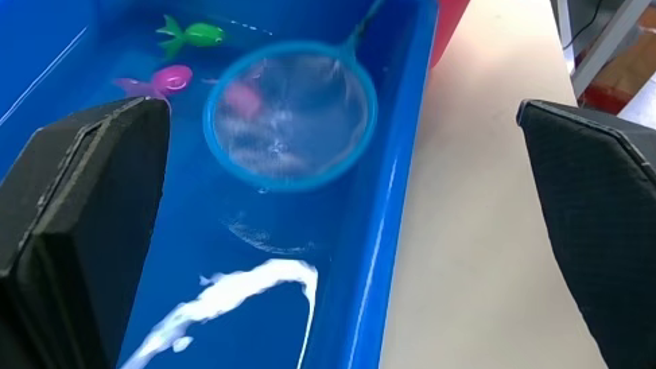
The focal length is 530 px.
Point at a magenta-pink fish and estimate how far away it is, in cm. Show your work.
Location: (173, 78)
Opposite edges: (127, 92), (191, 77)
Apparent size = sqrt((191 - 127)^2 + (92 - 77)^2) = 66 px
Physical size ≈ 3.2 cm
Depth = focal length * physical size / apparent size = 530 * 3.2 / 66 = 25.7 cm
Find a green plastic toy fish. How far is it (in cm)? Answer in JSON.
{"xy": [200, 34], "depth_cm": 29.2}
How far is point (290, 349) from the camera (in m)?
0.177
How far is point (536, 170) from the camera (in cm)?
9.3
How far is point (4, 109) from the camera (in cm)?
22.0
